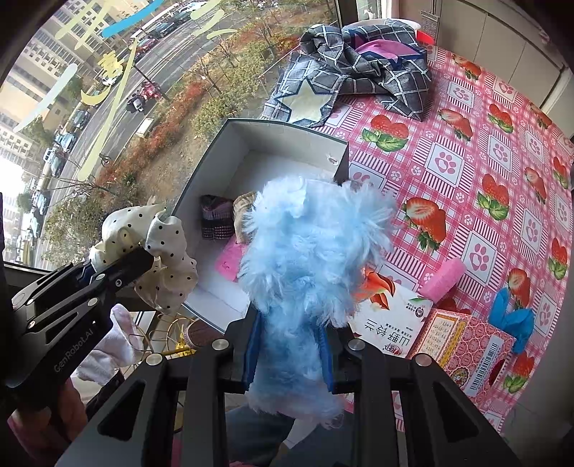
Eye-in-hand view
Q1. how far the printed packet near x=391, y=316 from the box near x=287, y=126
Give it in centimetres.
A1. 29.1

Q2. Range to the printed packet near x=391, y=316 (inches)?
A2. 9.2

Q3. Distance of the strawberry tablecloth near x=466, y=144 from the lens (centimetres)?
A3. 29.9

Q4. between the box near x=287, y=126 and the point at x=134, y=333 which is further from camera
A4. point at x=134, y=333

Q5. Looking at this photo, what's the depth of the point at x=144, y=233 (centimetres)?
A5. 14.7

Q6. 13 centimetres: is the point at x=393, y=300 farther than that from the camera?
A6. Yep

